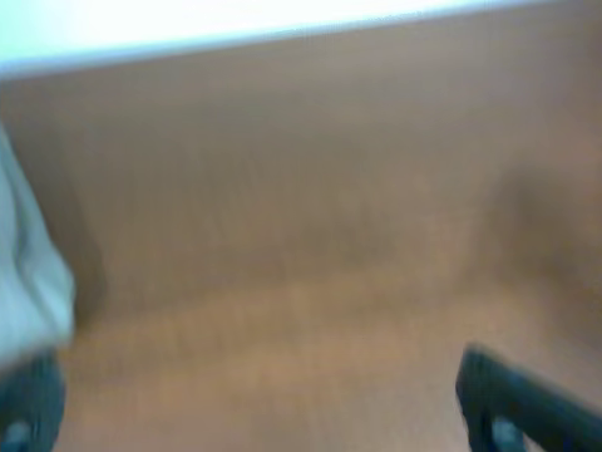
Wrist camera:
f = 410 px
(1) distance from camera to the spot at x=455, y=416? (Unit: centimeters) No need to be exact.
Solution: 28 centimeters.
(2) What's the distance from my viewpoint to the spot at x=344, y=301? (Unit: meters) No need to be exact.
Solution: Roughly 0.33 meters from the viewpoint.
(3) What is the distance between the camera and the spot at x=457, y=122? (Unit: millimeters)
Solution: It's 478 millimeters away.
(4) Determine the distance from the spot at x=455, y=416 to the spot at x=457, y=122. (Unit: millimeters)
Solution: My estimate is 322 millimeters.
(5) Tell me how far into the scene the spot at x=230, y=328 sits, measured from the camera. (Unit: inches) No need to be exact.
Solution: Estimated at 12 inches.
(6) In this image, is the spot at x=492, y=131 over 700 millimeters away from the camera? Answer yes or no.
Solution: no
